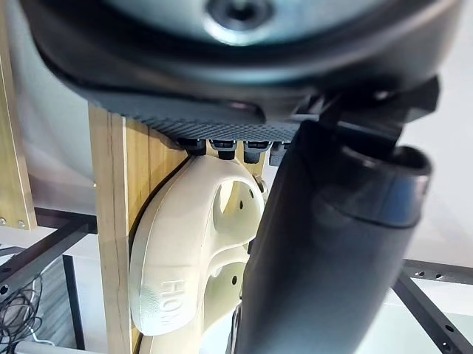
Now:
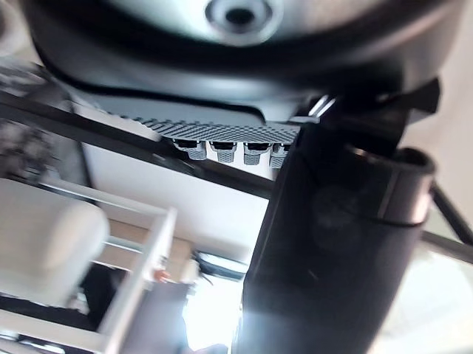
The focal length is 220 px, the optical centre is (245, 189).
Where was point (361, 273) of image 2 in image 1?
moved
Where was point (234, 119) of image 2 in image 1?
moved
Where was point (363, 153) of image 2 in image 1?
moved
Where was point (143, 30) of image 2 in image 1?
on the gripper
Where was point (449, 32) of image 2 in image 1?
on the gripper
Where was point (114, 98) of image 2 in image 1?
on the gripper
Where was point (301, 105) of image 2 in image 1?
on the gripper
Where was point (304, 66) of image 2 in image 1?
on the gripper
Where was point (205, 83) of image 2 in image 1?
moved
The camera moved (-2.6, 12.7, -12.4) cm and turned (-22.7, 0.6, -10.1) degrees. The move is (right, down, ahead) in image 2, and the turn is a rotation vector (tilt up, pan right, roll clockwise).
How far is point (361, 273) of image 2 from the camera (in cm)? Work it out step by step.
Same point in image 1: it moved, so can't triangulate
Depth by eye ≈ 5.3 cm
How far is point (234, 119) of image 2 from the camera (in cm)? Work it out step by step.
Same point in image 1: it moved, so can't triangulate
Depth by eye ≈ 6.0 cm
